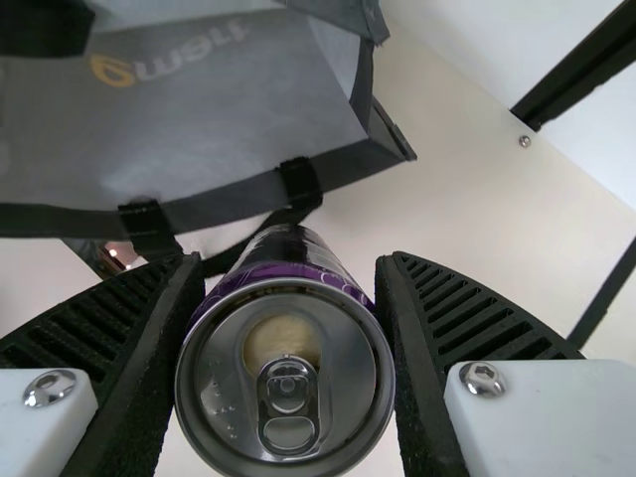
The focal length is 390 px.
**Question:** Please tell me the depth of point (x=482, y=25) as seen from the camera. [inches]
**Answer:** 15.2

**Question:** Which is closer to where the photo was taken from, the can located at (x=288, y=369) or point (x=383, y=100)?
**Answer:** can located at (x=288, y=369)

**Question:** Estimate depth: point (x=465, y=41). [inches]
**Answer:** 16.3

